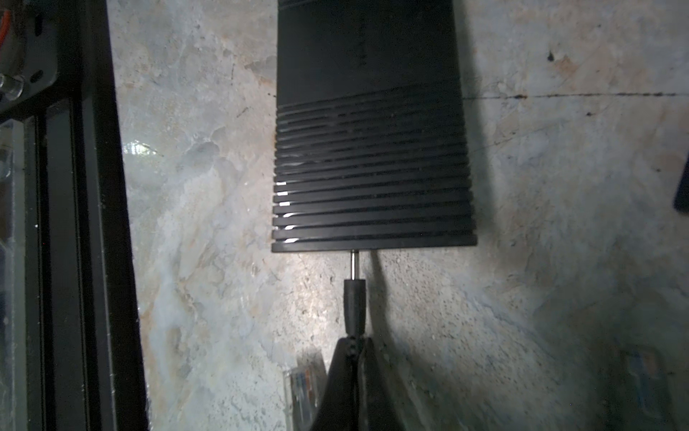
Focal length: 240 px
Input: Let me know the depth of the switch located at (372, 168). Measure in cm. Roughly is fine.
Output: ~8 cm
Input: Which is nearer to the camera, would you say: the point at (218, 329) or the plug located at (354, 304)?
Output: The plug located at (354, 304)
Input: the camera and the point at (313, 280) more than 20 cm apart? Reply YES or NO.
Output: NO
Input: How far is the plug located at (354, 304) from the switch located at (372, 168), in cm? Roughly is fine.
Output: ~5 cm
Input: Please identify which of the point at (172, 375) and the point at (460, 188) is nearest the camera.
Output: The point at (460, 188)
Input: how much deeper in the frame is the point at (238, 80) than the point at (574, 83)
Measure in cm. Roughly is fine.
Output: ~3 cm
